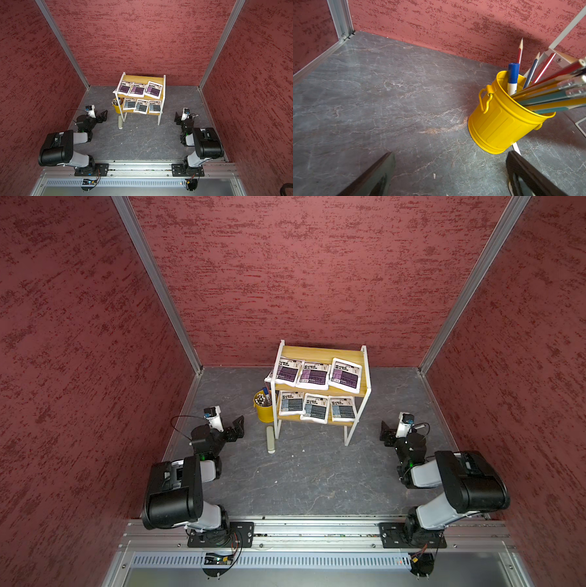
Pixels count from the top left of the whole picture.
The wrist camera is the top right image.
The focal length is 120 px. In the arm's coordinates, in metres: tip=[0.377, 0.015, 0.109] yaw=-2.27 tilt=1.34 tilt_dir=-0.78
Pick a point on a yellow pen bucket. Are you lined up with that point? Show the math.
Yellow pen bucket: at (498, 125)
Spot straight below the gripper: (428, 188)
Error right in the picture ≈ 0.087 m
Error up in the picture ≈ 0.065 m
Picture right, in the arm's axes = (cos(yaw), sin(yaw)) = (cos(-2.27), sin(-2.27)) = (-0.644, -0.765)
Picture up, in the arm's axes = (-sin(yaw), cos(yaw)) = (0.765, -0.644)
Move = error right · picture right + error up · picture up = 0.087 · (-0.644, -0.765) + 0.065 · (0.765, -0.644) = (-0.006, -0.108) m
New position = tip + move = (0.377, 0.015) + (-0.006, -0.108) = (0.371, -0.093) m
Length of the move = √((-0.006)² + (-0.108)²) = 0.108 m
Lined up (within 0.02 m)? 0.108 ≥ 0.02, so no
